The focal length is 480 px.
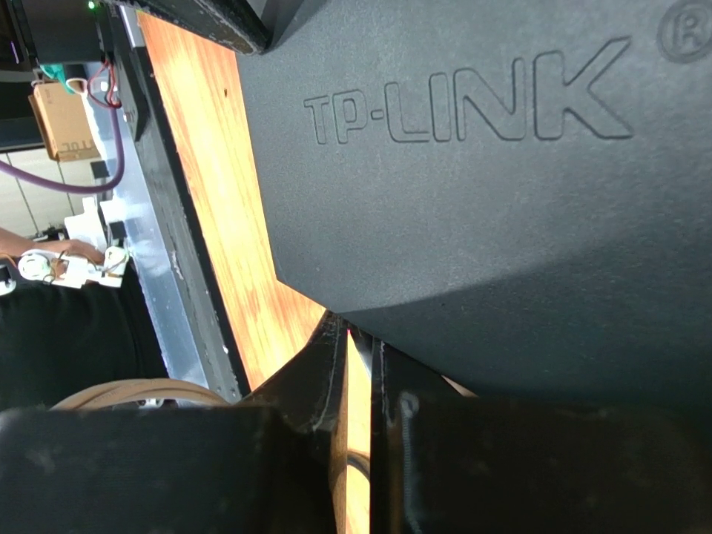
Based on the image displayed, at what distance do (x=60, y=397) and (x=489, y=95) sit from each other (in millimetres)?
916

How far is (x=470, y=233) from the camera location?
84 millimetres

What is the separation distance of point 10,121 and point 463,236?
465.4 centimetres

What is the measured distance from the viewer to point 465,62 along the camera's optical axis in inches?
2.91

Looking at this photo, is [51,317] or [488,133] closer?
[488,133]

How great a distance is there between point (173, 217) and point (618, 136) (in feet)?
1.36

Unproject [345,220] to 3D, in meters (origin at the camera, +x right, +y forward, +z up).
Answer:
(-0.003, 0.116, 0.011)

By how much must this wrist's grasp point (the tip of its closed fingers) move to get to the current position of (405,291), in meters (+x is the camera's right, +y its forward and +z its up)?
(0.010, -0.045, 0.011)

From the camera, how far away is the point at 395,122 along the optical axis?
91 mm

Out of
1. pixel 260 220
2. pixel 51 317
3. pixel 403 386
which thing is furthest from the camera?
pixel 51 317

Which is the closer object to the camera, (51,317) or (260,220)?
(260,220)

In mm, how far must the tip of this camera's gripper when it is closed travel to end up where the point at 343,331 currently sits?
29

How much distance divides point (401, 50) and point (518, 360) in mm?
59

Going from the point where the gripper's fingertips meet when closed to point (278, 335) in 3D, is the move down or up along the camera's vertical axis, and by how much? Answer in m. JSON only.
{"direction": "down", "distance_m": 0.021}

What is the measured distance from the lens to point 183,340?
55.7 cm

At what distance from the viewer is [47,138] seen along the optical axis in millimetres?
3598

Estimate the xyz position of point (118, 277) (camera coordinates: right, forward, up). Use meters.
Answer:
(-0.458, 0.922, -0.021)

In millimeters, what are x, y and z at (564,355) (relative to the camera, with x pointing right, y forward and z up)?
(33, 76, -14)

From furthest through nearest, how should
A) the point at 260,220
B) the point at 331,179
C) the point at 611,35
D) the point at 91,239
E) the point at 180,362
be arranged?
the point at 91,239, the point at 180,362, the point at 260,220, the point at 331,179, the point at 611,35

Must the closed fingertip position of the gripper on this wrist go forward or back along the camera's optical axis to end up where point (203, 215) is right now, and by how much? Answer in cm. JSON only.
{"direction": "forward", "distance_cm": 19.1}

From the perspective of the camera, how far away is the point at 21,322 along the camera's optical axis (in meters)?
0.83

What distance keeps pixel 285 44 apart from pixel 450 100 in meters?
0.06

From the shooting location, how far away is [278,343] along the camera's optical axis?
267mm

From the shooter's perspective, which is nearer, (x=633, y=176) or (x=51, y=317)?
(x=633, y=176)

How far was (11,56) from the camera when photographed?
0.38m

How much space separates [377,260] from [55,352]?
899 mm

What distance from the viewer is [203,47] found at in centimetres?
24.2
